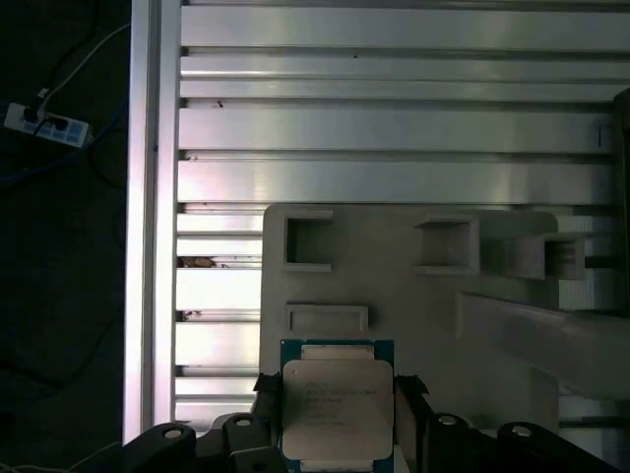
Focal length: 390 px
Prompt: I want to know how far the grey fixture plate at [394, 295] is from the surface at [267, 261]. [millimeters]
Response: About 95 millimeters.

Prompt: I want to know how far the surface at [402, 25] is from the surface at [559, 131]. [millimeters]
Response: About 146 millimeters.

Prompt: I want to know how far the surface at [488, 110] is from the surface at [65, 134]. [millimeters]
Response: About 1177 millimeters.

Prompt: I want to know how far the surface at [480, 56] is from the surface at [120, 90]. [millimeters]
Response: About 1116 millimeters.

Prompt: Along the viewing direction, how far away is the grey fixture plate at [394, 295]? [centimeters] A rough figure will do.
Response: About 28 centimeters.

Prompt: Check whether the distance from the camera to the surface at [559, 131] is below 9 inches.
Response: No.

